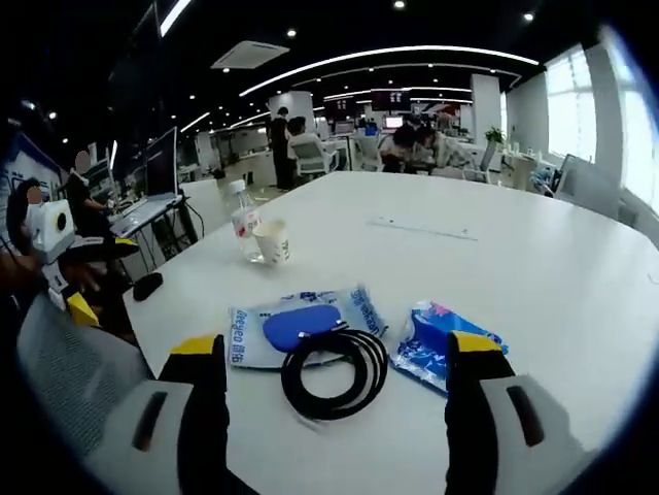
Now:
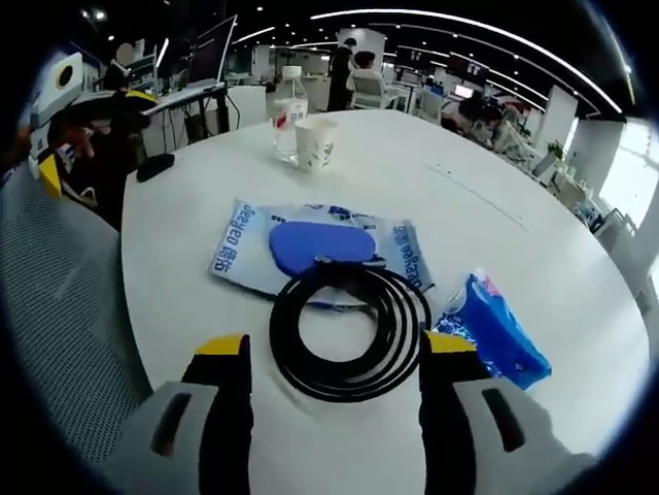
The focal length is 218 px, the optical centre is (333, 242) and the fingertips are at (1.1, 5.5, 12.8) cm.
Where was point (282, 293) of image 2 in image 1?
[284, 365]
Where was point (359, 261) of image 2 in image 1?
[329, 329]
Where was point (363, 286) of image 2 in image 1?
[338, 344]
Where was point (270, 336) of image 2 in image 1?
[284, 394]
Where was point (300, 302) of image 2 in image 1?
[298, 367]
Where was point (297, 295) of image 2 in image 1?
[294, 363]
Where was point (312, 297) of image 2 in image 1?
[305, 362]
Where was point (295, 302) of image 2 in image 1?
[294, 368]
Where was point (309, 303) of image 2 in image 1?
[304, 366]
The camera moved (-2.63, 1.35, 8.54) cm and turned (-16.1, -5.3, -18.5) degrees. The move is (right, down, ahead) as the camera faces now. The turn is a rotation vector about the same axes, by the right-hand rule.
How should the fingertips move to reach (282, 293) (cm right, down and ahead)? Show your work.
In image 1: (284, 365)
Lens distortion: too large to triangulate
Estimated depth: about 17.0 cm
Right of the camera: about -4.1 cm
Down from the camera: about 4.1 cm
From the fingertips = (right, down, depth) - fingertips = (-4.1, 4.1, 17.0) - (1.1, 5.5, 12.8) = (-5.2, -1.4, 4.2) cm
Between the fingers? no
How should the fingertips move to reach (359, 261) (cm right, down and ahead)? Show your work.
In image 1: (329, 329)
Lens distortion: too large to triangulate
Estimated depth: about 19.1 cm
Right of the camera = (x - centre x) * depth / focal length = (359 - 333) * 19.1 / 218 = 2.3 cm
Down from the camera = (y - centre y) * depth / focal length = (261 - 242) * 19.1 / 218 = 1.7 cm
From the fingertips = (right, down, depth) - fingertips = (2.3, 1.7, 19.1) - (1.1, 5.5, 12.8) = (1.2, -3.8, 6.3) cm
Between the fingers? no
